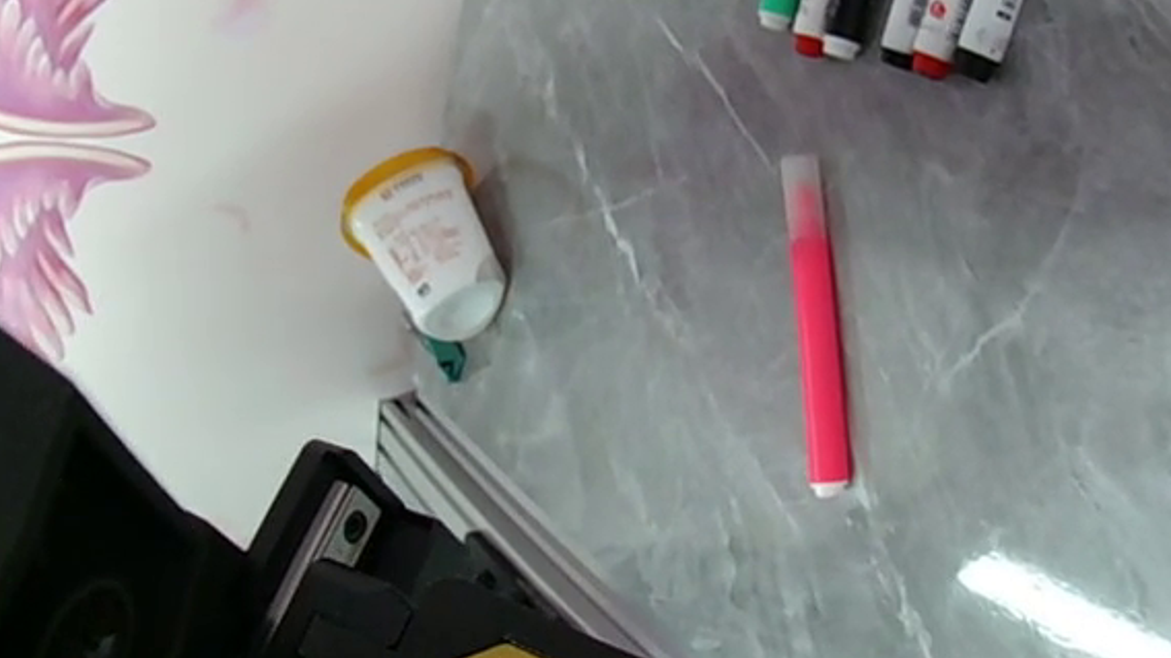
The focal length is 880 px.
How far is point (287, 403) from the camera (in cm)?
69.5
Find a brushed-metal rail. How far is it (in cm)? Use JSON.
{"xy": [497, 516], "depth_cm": 56.7}
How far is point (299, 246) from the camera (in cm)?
66.7
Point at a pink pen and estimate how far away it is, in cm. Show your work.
Location: (815, 318)
Endpoints: (803, 156), (832, 493)
Size in the image = √((832 - 803)² + (493 - 156)²) = 338 px
Actual size ≈ 13.1 cm
Depth = focal length × actual size / size in the image = 880 × 13.1 / 338 = 34.1 cm
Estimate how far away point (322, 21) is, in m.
0.623
